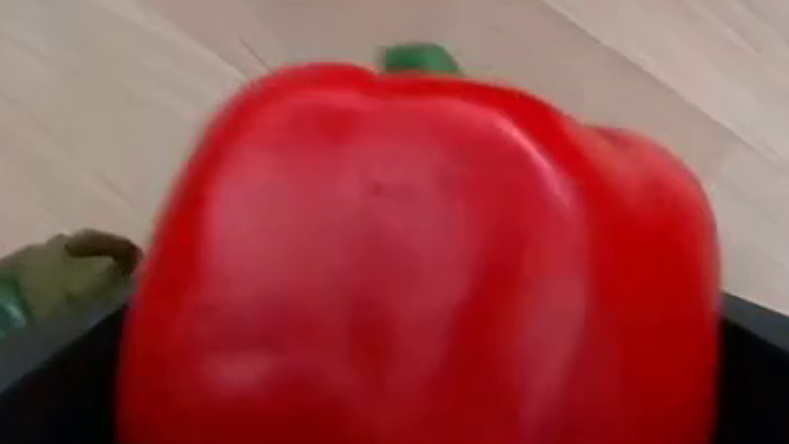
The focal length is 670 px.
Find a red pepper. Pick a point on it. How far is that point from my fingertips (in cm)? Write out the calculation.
Where the fingertips would meet: pixel (419, 300), depth ≈ 10.9 cm
Red pepper: pixel (420, 370), depth ≈ 6.6 cm
Ahead = object depth - fingertip depth = 6.6 - 10.9 = -4.3 cm
Right of the fingertips ≈ -0.4 cm
Down from the fingertips ≈ 0.0 cm
Straight-line distance = √(ahead² + right² + down²) = √((-4.3)² + (-0.4)² + 0.0²) = 4.3 cm
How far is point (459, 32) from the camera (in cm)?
13.9
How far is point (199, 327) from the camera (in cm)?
7.0
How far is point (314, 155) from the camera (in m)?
0.07
